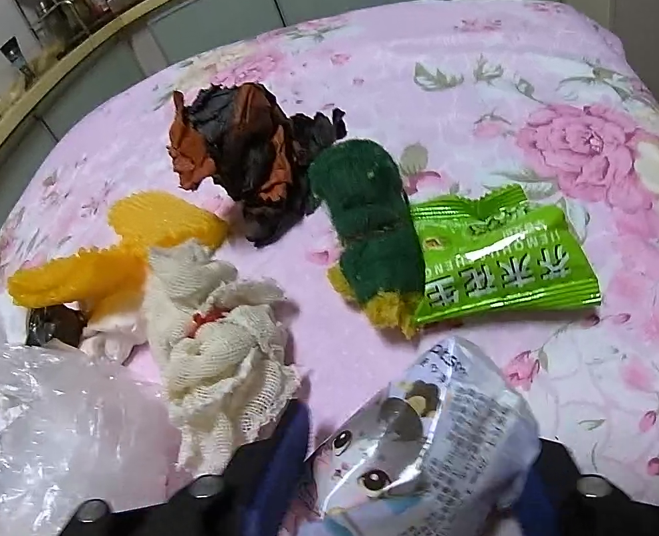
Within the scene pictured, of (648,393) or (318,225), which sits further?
(318,225)

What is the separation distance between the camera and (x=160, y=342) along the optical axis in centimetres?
14.2

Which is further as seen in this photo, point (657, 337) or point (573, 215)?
point (573, 215)

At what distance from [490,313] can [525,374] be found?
26 mm

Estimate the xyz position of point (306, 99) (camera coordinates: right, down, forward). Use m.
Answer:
(-0.020, -0.120, 0.278)

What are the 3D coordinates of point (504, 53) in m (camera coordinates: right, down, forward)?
(0.114, -0.154, 0.241)

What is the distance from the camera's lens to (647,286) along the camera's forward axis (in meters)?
0.114

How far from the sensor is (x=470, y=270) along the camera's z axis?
12.1cm

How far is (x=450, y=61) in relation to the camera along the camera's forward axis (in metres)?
0.250

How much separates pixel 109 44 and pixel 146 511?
3.938ft

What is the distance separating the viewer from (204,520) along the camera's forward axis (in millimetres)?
66

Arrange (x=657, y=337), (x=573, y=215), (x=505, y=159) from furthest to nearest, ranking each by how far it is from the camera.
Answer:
(x=505, y=159)
(x=573, y=215)
(x=657, y=337)

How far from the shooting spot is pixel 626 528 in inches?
1.89

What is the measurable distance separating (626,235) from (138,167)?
0.337m

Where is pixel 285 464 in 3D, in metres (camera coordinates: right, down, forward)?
(-0.012, 0.048, 0.093)

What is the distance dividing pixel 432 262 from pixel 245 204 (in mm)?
99

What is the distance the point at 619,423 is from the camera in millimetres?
94

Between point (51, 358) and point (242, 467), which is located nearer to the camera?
point (242, 467)

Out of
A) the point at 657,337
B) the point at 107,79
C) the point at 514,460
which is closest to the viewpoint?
the point at 514,460

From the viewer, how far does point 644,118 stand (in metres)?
0.166

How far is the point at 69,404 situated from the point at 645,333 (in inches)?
7.49

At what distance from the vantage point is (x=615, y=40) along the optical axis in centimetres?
30.0

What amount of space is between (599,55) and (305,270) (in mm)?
255
